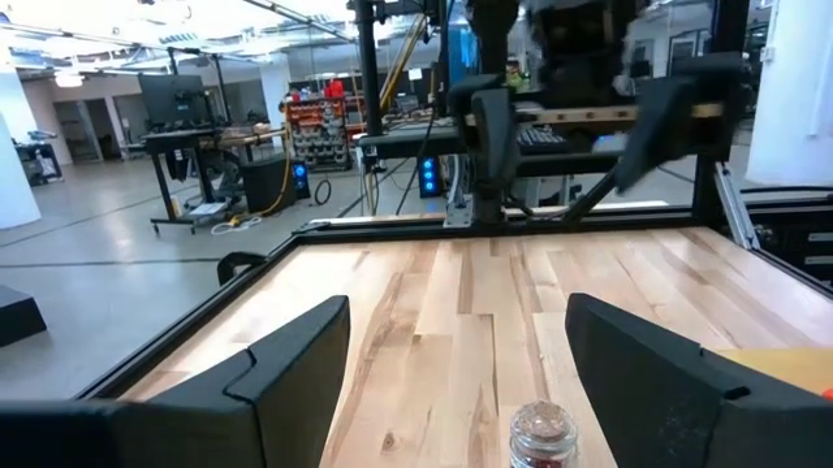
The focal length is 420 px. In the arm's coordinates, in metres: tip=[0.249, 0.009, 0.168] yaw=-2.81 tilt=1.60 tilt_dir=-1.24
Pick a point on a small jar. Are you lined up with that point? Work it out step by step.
Small jar: pixel (544, 430)
Spot straight below the gripper: below the picture
Offset right in the picture ≈ 0.051 m
Offset up in the picture ≈ 0.104 m
Picture right, in the arm's axes = (cos(yaw), sin(yaw)) = (cos(-2.81), sin(-2.81)) = (-0.946, -0.326)
Picture up, in the arm's axes = (-sin(yaw), cos(yaw)) = (0.326, -0.946)
Move = offset right × picture right + offset up × picture up = 0.051 × (-0.946, -0.326) + 0.104 × (0.326, -0.946) = (-0.014, -0.115) m
New position = tip + move = (0.249, 0.009) + (-0.014, -0.115) = (0.235, -0.106) m
Distance to move = √((-0.014)² + (-0.115)²) = 0.116 m
Lined up (within 0.02 m)? 0.116 ≥ 0.02, so no
